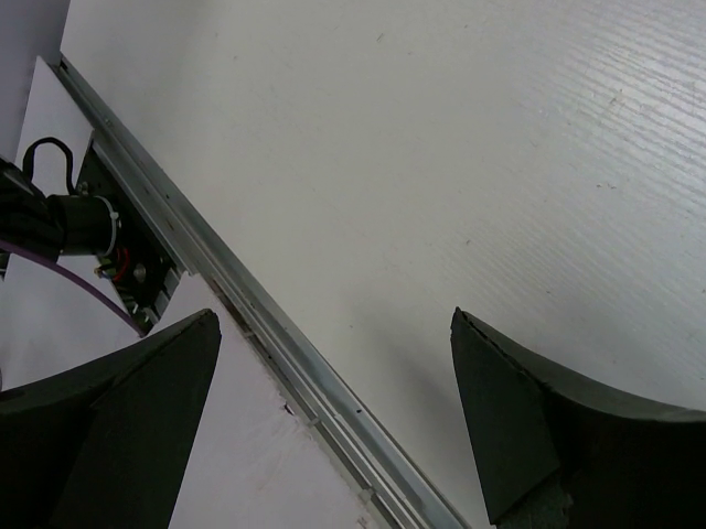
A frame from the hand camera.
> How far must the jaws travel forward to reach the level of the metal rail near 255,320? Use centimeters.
11.7 cm
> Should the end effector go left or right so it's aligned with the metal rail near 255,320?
Left
